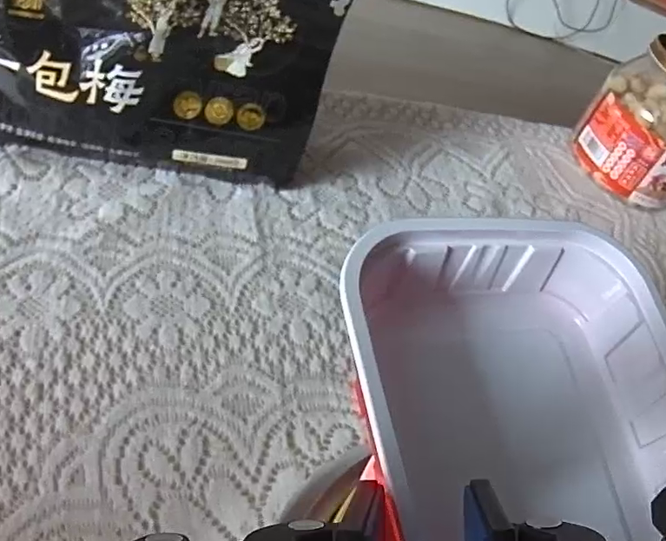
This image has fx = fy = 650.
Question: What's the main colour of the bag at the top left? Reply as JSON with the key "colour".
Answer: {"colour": "black"}

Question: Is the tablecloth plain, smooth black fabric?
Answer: No, the tablecloth is a pale, lacy patterned one.

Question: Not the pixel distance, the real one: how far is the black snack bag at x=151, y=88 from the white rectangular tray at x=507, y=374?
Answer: Straight line: 27.9 centimeters.

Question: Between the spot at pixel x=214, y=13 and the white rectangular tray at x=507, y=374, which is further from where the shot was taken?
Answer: The farther one is the spot at pixel x=214, y=13.

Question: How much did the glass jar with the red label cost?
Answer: I can't tell what the jar cost from the photo.

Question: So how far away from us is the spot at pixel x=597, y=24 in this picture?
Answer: Its depth is about 172.8 centimeters.

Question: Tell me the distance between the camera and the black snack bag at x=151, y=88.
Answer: 37.4 centimeters from the camera.

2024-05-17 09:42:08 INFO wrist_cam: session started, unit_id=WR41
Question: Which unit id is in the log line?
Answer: The unit id is WR41.

